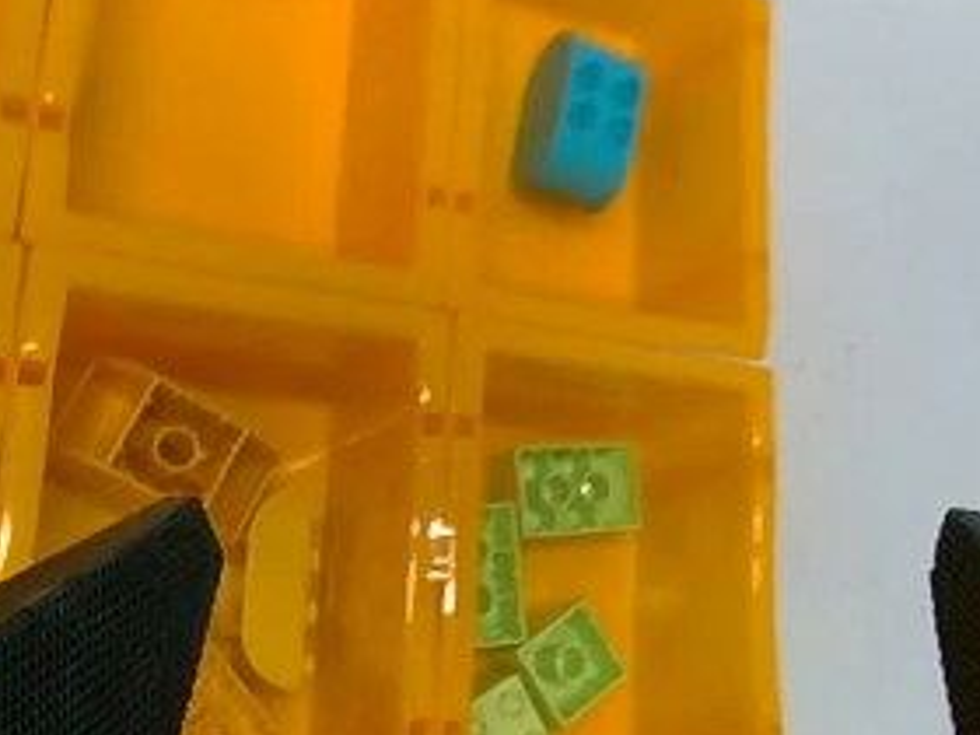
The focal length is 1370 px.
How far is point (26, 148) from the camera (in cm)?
35.9
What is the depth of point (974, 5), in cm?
68.3
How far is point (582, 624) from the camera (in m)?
0.479
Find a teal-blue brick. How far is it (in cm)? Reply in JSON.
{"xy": [575, 131], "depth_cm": 49.6}
